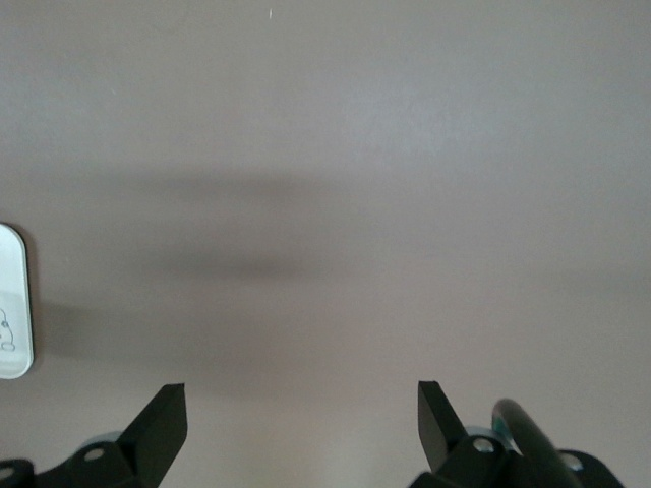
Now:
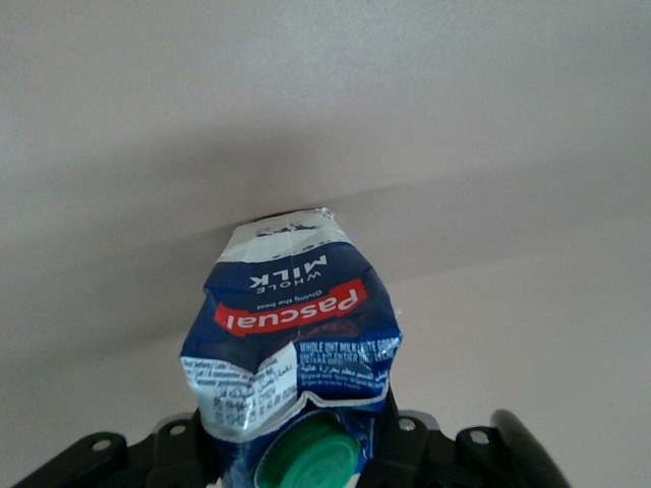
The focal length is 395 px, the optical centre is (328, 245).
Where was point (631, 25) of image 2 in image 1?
[598, 202]
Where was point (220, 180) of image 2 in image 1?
[343, 220]
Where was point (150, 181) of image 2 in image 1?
[304, 210]
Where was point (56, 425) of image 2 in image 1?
[185, 339]
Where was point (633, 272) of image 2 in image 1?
[579, 352]
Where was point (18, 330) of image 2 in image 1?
[193, 272]
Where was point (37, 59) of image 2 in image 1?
[273, 133]
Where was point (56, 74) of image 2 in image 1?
[279, 142]
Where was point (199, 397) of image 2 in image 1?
moved
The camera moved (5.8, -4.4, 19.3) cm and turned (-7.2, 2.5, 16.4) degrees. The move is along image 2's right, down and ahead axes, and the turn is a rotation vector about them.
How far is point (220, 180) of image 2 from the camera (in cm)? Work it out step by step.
In image 1: (343, 220)
Lens distortion: small
Corrected for the turn = (343, 220) rotated by (7.2, -2.5, -16.4) degrees = (311, 169)
Shift in x = 311 − 220 = 91 px
Pixels from centre = 311 − 328 = -17 px
Depth = (focal length × move right − pixels from centre × move ahead) ÷ shift = (395 × 5.8 − (-17) × 19.3) ÷ 91 = (2291 − (-328.1)) ÷ 91 = 2619.1 ÷ 91 = 28.8 cm
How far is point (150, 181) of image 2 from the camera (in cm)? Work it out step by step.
In image 1: (304, 210)
Lens distortion: small
Corrected for the turn = (304, 210) rotated by (7.2, -2.5, -16.4) degrees = (270, 171)
Shift in x = 270 − 150 = 120 px
Pixels from centre = 270 − 328 = -58 px
Depth = (focal length × move right − pixels from centre × move ahead) ÷ shift = (395 × 5.8 − (-58) × 19.3) ÷ 120 = (2291 − (-1119.4)) ÷ 120 = 3410.4 ÷ 120 = 28.4 cm
